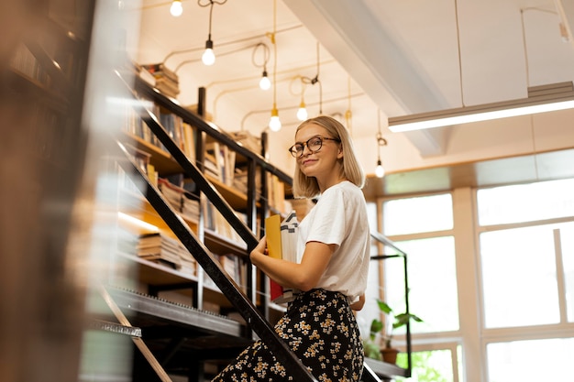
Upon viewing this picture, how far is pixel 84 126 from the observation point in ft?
0.85

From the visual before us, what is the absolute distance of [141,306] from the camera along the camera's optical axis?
9.82 feet

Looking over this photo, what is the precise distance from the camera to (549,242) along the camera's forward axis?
26.8 ft

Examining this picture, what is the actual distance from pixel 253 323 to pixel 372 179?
22.1 ft

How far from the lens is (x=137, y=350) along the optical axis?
1533mm

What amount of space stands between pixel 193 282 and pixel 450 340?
4.40 meters

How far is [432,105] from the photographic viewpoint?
714cm

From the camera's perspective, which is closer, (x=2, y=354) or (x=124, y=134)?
(x=2, y=354)

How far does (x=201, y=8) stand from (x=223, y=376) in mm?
4788

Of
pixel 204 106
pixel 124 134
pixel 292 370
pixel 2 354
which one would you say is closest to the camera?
pixel 2 354

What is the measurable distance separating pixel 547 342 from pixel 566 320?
1.01 ft

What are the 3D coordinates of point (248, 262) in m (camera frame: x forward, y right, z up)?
(4.77, -0.25, -0.47)

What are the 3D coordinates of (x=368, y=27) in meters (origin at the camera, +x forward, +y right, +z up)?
(5.73, 0.63, 1.28)

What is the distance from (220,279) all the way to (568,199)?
7272mm

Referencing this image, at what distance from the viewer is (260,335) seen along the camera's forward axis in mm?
1550

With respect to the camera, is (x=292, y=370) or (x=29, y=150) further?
(x=292, y=370)

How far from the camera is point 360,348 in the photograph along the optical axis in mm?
1666

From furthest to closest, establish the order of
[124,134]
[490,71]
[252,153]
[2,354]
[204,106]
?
[490,71], [204,106], [252,153], [124,134], [2,354]

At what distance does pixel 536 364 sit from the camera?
7895 mm

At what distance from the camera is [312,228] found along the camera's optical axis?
160 centimetres

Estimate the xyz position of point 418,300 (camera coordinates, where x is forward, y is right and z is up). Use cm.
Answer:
(858, 154, -128)

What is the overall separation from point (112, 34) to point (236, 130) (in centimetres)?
737
